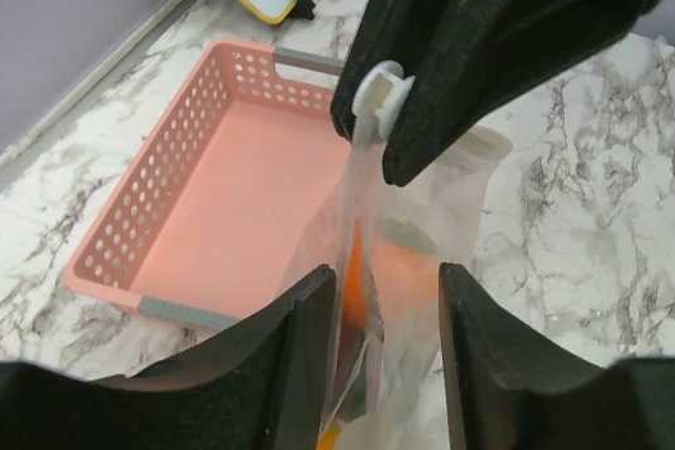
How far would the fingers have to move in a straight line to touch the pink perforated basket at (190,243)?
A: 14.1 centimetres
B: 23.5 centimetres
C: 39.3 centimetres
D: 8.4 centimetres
C
